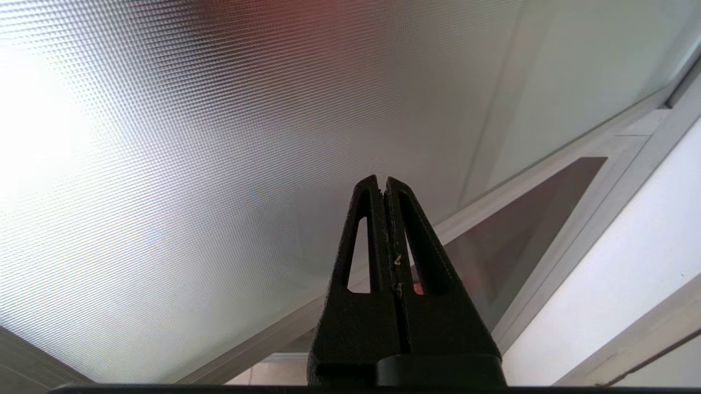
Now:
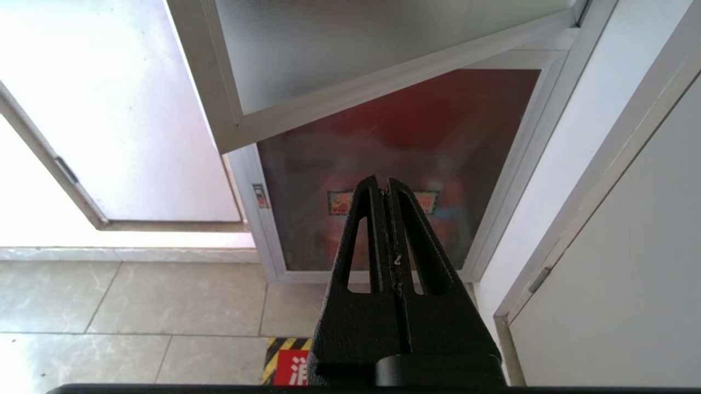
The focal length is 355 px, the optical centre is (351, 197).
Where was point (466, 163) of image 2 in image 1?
[494, 255]
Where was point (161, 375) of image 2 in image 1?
out of view
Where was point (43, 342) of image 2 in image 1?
out of view
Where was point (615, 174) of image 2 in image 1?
out of view
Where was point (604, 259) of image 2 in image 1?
out of view
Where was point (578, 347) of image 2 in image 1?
out of view
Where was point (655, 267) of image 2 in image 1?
out of view
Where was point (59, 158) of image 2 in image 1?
out of view
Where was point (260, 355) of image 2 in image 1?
out of view
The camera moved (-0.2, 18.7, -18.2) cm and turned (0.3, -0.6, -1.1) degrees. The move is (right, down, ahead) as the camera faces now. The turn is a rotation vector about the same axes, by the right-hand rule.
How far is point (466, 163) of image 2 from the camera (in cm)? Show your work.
Same point in image 1: (494, 255)
Lens distortion: small
Without the rotation = (494, 255) rotated by (-0.3, 0.6, 1.1) degrees = (497, 260)
Shift in y = 260 − 163 = 97 px
Pixels from centre = 260 − 197 = 63 px
Depth = (focal length × move down − pixels from centre × move ahead) / shift = (355 × 18.7 − 63 × (-18.2)) / 97 = (6638.5 − (-1146.6)) / 97 = 7785.1 / 97 = 80.3 cm
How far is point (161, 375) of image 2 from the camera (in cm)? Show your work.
Same point in image 1: out of view, so can't triangulate
Depth ≈ 112.6 cm
